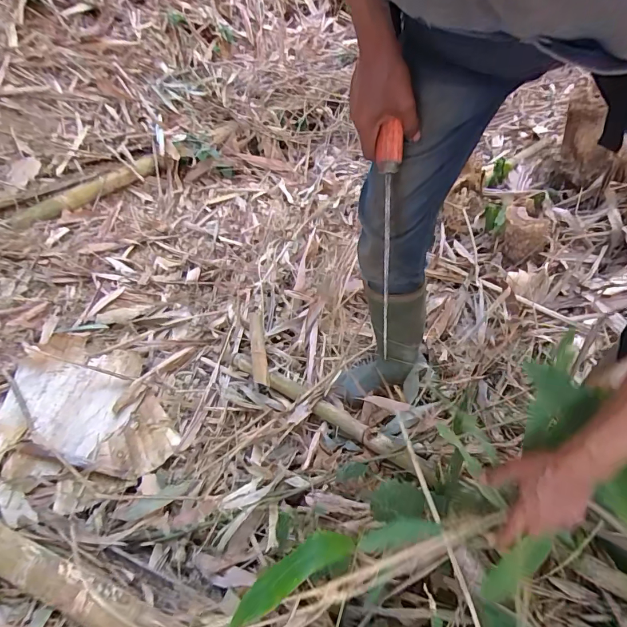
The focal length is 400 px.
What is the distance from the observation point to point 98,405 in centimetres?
98.3

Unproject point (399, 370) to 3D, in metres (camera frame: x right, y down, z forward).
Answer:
(0.191, 0.128, 0.866)

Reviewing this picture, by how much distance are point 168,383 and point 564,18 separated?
0.996 m

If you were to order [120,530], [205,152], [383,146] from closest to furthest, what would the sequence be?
[383,146] < [120,530] < [205,152]

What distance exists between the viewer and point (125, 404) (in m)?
0.985

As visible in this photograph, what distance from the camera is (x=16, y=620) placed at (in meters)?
0.644

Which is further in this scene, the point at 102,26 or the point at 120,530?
the point at 102,26

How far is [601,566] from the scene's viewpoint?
0.549 m

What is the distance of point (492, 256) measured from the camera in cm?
103.5

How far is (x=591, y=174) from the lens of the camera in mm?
1104

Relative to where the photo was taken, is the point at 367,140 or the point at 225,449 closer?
the point at 367,140

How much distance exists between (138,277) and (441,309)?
95.4 cm

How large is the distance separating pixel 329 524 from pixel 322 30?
2.653 metres

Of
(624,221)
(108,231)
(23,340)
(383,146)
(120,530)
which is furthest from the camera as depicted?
(108,231)

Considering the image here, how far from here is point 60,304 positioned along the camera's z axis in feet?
3.975

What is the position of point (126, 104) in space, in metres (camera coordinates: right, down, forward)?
(-0.725, -0.813, 1.674)

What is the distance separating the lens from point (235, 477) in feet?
2.561

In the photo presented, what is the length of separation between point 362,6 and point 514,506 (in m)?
0.567

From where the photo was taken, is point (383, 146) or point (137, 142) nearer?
point (383, 146)

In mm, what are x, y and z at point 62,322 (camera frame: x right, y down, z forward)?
(-684, 29, 1162)

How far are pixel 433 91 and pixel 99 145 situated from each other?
1477mm

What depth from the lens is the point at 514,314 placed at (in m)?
0.899

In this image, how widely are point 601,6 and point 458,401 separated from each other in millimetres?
759
